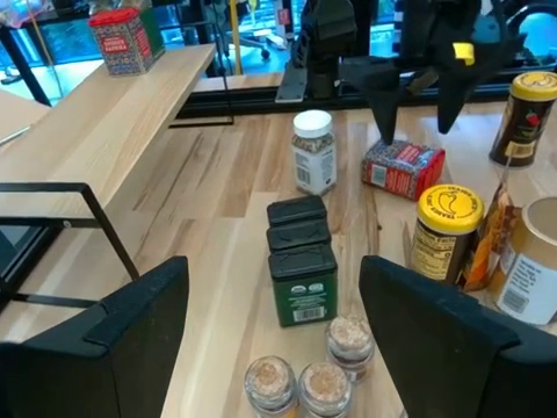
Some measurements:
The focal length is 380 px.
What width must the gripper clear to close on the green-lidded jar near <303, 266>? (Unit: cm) It measures about 5.5 centimeters.
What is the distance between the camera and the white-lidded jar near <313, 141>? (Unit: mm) Depth: 453 millimeters.
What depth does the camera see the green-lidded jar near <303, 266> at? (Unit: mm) The depth is 324 millimeters.
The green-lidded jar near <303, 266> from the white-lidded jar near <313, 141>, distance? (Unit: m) It comes to 0.189 meters.
